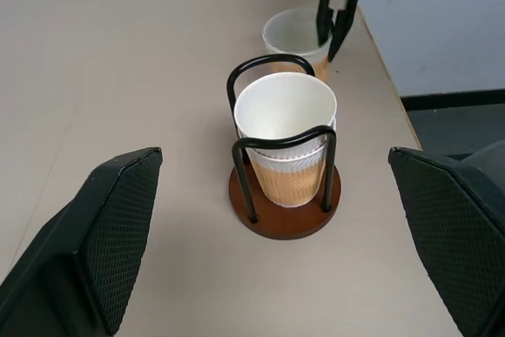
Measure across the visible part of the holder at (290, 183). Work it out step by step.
Physical span: about 10.2 cm
Edge pixels: (229, 190), (340, 178)
Span in the image = sqrt((340 - 229)^2 + (190 - 178)^2) = 112 px
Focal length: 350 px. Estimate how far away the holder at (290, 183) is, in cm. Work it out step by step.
Distance from the camera = focal length * physical span / span in the image = 350 * 10.2 / 112 = 31.9 cm
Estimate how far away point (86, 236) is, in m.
0.06
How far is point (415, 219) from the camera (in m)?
0.09
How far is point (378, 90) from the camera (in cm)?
37.9
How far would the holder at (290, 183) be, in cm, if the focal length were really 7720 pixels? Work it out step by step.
Distance from the camera = focal length * physical span / span in the image = 7720 * 10.2 / 112 = 703.1 cm
